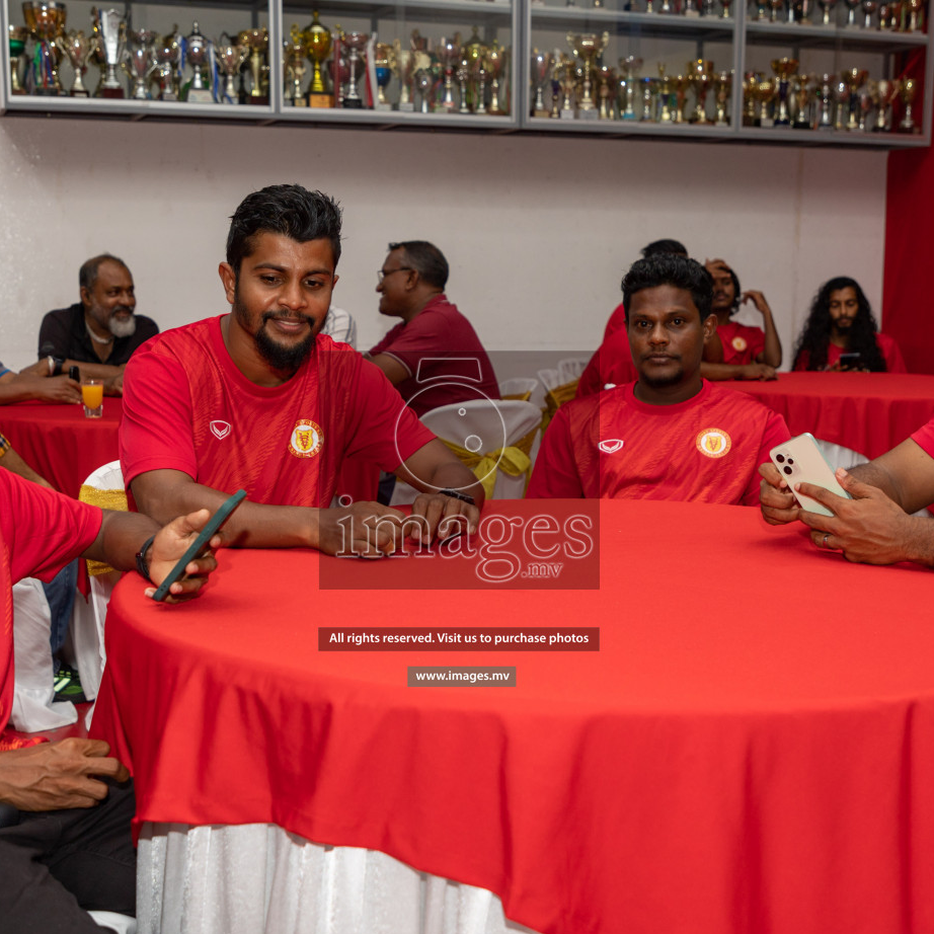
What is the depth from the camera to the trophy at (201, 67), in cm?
545.3
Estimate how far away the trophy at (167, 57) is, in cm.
542.2
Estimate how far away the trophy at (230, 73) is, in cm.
548.0
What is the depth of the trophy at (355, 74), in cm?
564.1
